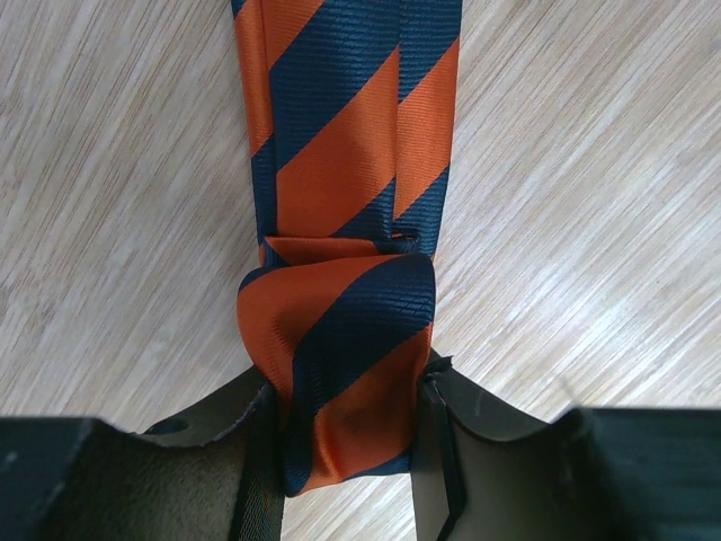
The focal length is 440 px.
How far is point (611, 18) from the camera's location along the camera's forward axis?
119 mm

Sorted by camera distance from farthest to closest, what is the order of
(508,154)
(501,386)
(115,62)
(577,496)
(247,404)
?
(501,386), (508,154), (115,62), (247,404), (577,496)

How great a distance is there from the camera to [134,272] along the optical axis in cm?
13.1

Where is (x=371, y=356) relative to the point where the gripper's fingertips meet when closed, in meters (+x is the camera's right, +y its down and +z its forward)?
(0.006, 0.002, -0.041)

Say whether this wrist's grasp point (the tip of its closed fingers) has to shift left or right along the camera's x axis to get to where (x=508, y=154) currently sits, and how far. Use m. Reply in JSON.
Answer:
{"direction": "right", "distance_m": 0.048}

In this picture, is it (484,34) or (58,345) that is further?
(58,345)

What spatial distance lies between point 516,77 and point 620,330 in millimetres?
111

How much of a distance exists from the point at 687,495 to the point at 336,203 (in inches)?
4.11

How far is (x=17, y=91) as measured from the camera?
105mm

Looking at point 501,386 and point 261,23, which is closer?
point 261,23

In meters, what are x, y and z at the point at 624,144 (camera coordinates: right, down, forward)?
(0.083, -0.040, 0.137)

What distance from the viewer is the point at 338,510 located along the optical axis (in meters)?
0.20

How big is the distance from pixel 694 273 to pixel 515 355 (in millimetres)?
75

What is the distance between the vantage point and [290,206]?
0.12m

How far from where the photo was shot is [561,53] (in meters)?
0.12

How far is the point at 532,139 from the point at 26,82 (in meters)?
0.13

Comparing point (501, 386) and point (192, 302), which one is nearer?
point (192, 302)

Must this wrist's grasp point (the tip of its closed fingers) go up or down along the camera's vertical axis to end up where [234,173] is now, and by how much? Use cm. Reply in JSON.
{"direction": "up", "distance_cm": 4.6}

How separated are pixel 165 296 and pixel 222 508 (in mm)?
90

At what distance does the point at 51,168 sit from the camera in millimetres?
114

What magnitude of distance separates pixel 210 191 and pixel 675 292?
174mm

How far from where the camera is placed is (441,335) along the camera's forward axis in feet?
0.53

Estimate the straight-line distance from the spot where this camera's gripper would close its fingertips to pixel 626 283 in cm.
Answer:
10.5

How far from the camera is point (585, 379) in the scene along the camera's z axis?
7.27 inches

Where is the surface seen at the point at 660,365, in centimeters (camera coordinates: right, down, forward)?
(12.9, 4.0, 18.8)

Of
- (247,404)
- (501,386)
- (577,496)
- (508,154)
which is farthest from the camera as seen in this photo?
(501,386)

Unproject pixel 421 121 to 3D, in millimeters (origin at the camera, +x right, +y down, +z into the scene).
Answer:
(17, -42, 121)
